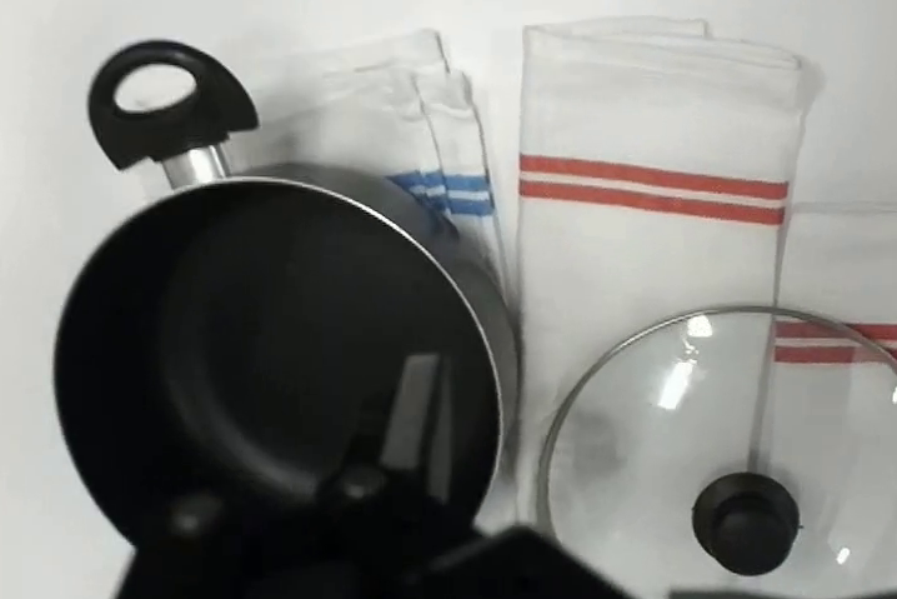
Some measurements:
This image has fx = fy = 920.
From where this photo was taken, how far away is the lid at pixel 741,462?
Approximately 56.3 cm.
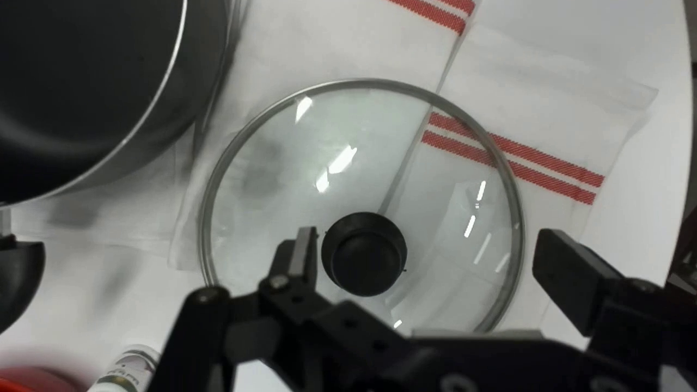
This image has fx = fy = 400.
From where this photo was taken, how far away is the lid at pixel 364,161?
Approximately 30.4 cm.
